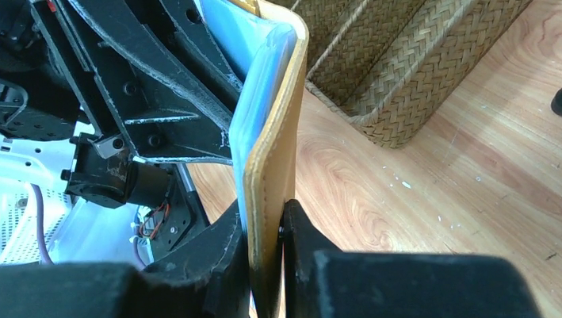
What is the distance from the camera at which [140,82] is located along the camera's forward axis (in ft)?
0.571

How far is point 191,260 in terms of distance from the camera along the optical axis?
80 mm

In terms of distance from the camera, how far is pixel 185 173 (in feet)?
1.698

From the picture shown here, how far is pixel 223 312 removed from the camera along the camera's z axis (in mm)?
71

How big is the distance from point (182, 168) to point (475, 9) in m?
0.426

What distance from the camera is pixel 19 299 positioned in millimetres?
32

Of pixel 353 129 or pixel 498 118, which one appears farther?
pixel 353 129

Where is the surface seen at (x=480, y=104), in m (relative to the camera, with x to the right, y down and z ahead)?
(0.154, -0.042, 0.260)

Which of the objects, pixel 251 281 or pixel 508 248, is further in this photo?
pixel 508 248

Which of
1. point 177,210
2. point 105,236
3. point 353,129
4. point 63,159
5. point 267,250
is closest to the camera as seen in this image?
point 267,250

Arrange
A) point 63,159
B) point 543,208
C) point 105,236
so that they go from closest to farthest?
1. point 543,208
2. point 63,159
3. point 105,236

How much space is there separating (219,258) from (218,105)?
0.079 meters

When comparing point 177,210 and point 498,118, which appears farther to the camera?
point 177,210

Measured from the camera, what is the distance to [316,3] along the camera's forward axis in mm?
362

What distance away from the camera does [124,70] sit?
0.170 metres

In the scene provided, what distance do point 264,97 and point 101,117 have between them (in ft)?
0.429

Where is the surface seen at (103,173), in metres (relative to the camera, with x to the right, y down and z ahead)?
(-0.224, 0.018, 0.427)

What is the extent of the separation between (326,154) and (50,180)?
1.069 feet

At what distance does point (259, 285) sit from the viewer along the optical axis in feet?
0.331

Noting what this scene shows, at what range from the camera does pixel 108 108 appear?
173 millimetres

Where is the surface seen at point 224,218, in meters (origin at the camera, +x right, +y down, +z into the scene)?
(-0.019, 0.020, 0.117)

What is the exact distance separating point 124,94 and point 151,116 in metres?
0.018

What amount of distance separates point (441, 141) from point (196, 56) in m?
0.208
